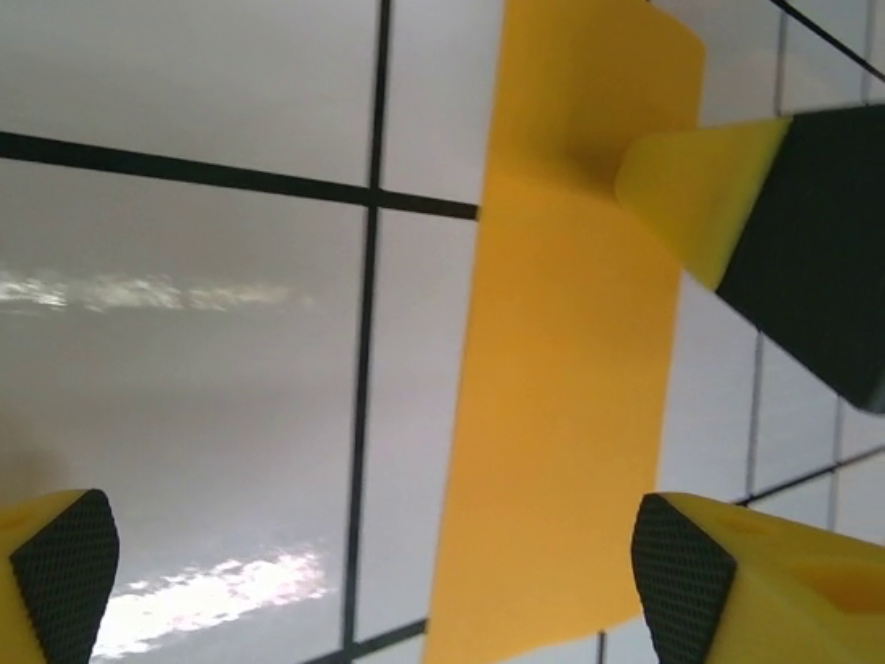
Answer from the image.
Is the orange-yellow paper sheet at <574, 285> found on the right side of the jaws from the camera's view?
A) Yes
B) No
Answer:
A
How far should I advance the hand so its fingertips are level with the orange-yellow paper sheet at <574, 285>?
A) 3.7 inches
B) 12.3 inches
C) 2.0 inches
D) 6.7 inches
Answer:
A
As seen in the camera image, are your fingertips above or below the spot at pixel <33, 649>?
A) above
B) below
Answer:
A
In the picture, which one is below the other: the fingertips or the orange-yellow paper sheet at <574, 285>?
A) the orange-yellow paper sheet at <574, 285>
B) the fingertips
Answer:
B
